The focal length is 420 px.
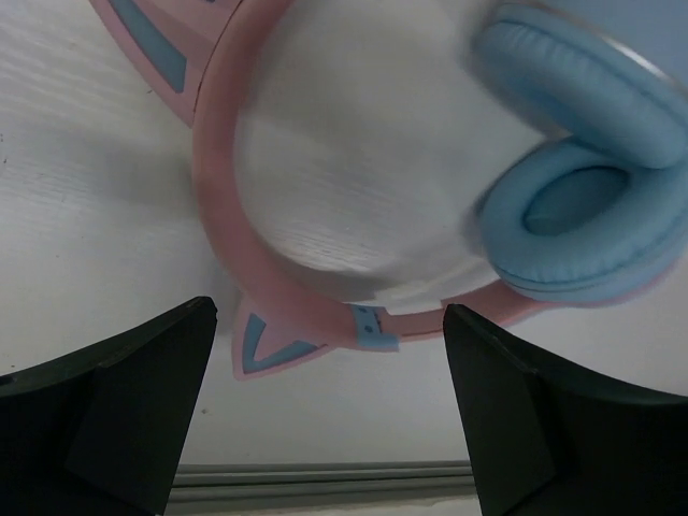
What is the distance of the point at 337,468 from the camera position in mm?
298

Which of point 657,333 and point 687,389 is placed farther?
point 687,389

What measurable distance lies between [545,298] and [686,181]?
0.07 m

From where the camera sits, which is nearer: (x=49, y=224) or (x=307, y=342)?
(x=49, y=224)

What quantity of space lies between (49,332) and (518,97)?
23.4 cm

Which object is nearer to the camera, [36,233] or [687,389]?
[36,233]

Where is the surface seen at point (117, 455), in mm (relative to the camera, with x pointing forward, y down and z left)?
(89, 41, 48)

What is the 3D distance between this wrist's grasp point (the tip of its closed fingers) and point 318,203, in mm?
59

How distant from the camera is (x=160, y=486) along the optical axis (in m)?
0.11

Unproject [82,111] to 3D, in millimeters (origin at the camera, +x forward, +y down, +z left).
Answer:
(144, -52, 91)

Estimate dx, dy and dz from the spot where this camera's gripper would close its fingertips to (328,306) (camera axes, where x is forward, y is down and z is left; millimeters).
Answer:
(51, 5, 1)

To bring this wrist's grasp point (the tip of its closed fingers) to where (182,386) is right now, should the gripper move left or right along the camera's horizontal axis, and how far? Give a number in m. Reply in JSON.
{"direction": "left", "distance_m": 0.041}

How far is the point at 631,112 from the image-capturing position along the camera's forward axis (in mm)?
132

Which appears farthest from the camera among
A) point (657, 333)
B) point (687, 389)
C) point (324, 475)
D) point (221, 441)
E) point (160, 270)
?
point (687, 389)

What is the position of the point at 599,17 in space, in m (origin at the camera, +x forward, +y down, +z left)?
(0.127, -0.074, -0.077)

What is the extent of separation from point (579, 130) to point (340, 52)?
0.10m

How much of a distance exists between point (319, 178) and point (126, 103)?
0.256 feet

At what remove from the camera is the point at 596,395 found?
66mm

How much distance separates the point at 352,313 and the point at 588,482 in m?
0.14

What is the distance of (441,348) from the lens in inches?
10.45

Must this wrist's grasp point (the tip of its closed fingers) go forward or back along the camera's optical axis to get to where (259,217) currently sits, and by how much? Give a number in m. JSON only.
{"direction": "forward", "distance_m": 0.035}

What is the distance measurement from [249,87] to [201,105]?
0.02m

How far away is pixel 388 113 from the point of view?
17.8 centimetres

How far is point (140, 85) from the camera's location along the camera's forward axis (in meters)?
0.15

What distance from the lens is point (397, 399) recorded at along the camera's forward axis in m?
0.28

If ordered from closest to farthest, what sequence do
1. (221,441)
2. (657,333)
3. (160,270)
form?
(160,270) < (221,441) < (657,333)

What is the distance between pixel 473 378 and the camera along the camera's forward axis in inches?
4.61
